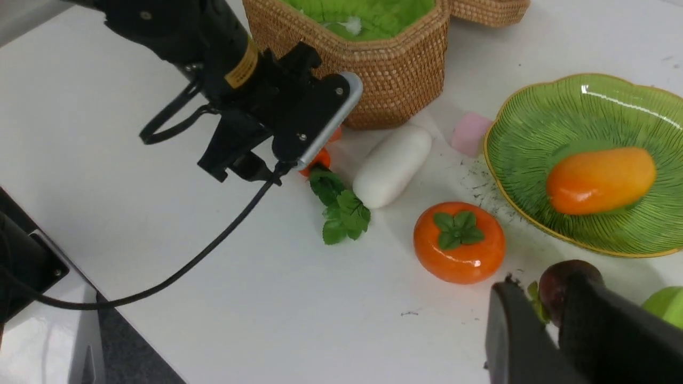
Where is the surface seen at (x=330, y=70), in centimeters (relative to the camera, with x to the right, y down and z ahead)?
(-2.5, -14.9, 55.1)

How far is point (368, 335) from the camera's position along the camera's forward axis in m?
0.464

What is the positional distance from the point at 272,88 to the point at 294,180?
0.642 ft

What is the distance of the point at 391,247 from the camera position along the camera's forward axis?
1.694ft

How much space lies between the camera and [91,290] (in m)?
0.540

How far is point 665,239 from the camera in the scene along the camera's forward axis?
0.475 m

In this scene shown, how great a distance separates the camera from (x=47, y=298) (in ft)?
1.672

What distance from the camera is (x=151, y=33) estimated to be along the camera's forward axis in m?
0.304

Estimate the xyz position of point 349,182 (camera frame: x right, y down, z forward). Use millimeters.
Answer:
(-3, -22, 570)

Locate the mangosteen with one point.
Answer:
(565, 282)

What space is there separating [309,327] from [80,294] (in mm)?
260

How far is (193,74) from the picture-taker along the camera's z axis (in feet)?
1.149

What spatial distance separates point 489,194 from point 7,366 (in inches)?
21.57

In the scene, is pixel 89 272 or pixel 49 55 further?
pixel 49 55

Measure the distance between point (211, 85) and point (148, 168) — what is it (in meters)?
0.307

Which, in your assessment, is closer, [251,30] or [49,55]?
[251,30]

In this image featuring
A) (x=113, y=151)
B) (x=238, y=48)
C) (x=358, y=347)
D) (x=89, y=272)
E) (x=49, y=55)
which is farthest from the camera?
(x=49, y=55)

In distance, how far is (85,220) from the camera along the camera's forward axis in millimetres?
582
